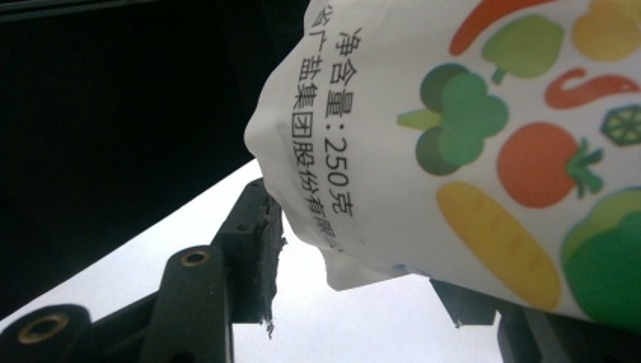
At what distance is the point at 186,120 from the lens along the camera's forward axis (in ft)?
3.58

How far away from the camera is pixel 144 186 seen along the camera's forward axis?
104.1 cm

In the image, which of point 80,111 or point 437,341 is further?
point 80,111

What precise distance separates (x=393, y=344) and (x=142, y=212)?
106.0cm

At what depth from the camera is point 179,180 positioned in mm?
1108

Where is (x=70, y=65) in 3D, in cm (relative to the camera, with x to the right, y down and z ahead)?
(-66.6, -30.8, 86.9)

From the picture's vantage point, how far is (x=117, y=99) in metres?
0.95

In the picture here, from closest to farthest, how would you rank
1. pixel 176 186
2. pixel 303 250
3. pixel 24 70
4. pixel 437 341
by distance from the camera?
1. pixel 437 341
2. pixel 303 250
3. pixel 24 70
4. pixel 176 186

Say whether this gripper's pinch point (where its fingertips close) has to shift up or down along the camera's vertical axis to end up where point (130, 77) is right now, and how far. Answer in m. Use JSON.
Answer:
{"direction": "up", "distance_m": 0.310}

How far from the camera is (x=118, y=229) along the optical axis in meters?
1.01

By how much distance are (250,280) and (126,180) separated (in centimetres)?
109.0

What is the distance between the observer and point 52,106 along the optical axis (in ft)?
2.83

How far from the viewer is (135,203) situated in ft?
3.39

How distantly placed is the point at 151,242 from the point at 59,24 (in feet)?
2.71

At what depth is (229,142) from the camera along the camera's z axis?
1.21 meters

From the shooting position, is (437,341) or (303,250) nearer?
(437,341)

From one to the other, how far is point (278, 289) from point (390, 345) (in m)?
0.10

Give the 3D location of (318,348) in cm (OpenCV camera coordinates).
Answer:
(-0.1, 9.9, 19.4)

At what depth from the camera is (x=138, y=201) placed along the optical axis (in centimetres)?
103.8

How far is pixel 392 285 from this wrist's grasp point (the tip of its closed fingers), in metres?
0.13

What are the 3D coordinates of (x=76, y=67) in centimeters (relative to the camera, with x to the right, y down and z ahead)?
(-65.6, -30.7, 87.8)

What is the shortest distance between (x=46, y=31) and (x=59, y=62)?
76mm

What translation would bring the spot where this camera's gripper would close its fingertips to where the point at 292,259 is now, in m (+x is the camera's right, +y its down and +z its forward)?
(-0.032, 0.059, 0.163)

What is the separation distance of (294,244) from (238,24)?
42.79 inches

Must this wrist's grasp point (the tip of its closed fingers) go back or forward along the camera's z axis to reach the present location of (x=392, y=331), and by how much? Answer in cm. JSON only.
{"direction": "forward", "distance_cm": 7.9}

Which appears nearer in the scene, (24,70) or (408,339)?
(408,339)

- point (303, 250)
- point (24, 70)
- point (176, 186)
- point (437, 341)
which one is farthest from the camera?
point (176, 186)
